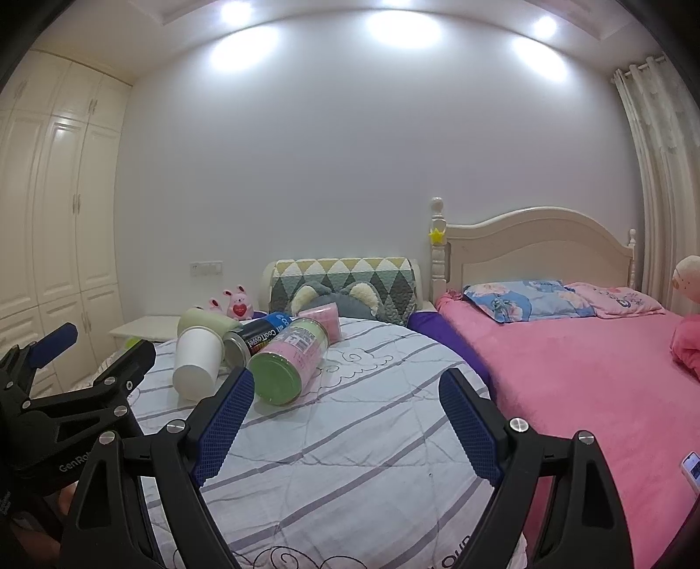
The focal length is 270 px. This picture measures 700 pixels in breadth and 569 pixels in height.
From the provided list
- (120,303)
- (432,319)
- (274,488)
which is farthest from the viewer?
(120,303)

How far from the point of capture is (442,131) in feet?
3.784

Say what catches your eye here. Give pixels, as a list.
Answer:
- pink bed (591, 377)

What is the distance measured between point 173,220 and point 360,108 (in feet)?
4.208

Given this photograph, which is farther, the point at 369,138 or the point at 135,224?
the point at 135,224

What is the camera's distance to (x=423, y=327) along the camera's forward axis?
0.958 metres

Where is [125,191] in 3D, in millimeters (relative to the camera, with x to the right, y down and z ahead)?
(-1612, -790, 1368)

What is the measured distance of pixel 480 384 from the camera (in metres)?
0.302

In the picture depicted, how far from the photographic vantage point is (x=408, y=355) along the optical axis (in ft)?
1.284

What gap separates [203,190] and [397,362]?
4.946 ft

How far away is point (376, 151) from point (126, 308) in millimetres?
2067

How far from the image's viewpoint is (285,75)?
112.6cm

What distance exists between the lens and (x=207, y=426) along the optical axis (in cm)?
7.2

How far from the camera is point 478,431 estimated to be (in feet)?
0.247

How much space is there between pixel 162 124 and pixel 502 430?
2135 millimetres

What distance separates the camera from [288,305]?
1.194 meters

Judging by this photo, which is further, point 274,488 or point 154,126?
point 154,126

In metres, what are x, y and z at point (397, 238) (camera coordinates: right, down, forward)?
(0.257, -0.306, 1.320)
